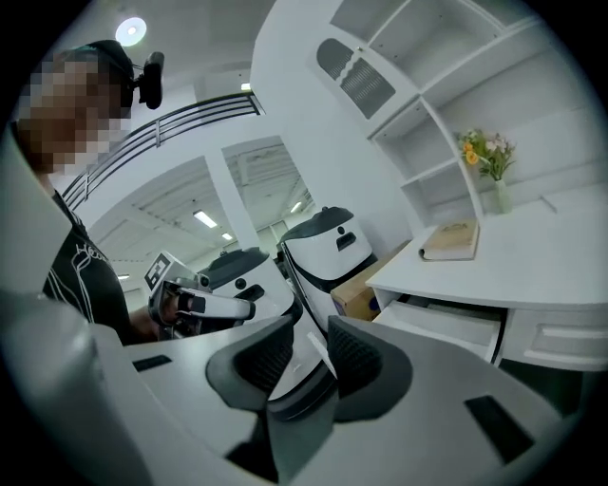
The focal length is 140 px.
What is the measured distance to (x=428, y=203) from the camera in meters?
0.628

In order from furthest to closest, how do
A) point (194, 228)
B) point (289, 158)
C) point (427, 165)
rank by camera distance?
point (194, 228), point (289, 158), point (427, 165)

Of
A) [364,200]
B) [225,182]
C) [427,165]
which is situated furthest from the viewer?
[225,182]

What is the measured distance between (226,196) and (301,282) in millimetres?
1209

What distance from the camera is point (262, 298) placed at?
703mm

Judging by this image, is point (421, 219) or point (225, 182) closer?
point (421, 219)

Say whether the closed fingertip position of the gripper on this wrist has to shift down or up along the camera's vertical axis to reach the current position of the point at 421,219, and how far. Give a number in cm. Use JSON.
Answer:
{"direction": "up", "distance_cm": 16.9}

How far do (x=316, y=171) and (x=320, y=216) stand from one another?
2.557 feet

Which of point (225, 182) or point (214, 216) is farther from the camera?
point (214, 216)

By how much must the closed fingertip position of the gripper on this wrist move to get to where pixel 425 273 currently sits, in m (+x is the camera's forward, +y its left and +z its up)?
(0.220, -0.338, -0.031)

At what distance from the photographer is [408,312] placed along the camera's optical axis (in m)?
0.392

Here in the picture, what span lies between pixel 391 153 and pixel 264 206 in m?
4.107

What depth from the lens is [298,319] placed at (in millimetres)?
795

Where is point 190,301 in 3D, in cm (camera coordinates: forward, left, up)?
(15.2, 15.3, -7.7)

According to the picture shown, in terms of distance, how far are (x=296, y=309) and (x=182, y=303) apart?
0.740m

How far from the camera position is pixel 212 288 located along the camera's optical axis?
0.591 meters

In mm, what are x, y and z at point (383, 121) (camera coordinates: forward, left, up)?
(440, -319, 508)

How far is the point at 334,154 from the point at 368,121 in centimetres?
63.9

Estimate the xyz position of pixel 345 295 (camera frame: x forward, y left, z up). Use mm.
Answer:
(597, -173, -229)

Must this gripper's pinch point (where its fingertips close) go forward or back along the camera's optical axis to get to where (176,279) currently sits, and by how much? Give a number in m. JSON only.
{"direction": "forward", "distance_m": 0.057}

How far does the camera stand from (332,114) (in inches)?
35.05

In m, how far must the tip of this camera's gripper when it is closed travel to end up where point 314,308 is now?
0.970

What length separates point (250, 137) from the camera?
1.526 meters

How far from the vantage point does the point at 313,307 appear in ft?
3.241

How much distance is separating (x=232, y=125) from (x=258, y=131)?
1.205 ft

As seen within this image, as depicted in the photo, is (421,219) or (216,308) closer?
(216,308)

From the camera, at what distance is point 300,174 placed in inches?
68.63
